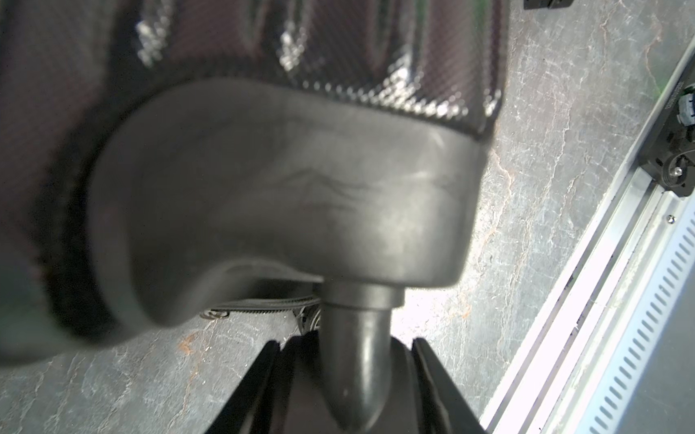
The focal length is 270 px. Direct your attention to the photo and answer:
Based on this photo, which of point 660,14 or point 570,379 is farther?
point 660,14

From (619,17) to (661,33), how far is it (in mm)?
65

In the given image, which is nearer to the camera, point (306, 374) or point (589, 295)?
point (306, 374)

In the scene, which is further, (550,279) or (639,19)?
(639,19)

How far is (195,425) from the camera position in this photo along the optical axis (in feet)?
0.754

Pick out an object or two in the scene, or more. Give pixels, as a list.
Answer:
- suitcase wheel (356, 346)
- grey corner housing (286, 186)

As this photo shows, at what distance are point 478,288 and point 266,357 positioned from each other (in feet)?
0.849

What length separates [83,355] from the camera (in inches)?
8.59

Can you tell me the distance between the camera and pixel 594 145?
1.046 ft

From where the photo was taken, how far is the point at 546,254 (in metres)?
0.299

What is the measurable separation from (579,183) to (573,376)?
0.194 meters

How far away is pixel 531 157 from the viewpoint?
0.994 feet

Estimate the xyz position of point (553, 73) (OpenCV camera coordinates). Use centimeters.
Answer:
(23.8, -15.6, 31.5)

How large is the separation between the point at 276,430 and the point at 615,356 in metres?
0.401

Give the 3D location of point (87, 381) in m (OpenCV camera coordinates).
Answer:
(-0.208, 0.123, 0.218)

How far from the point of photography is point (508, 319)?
11.29 inches

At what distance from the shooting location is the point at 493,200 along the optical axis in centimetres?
29.2

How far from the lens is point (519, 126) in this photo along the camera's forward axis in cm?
30.3
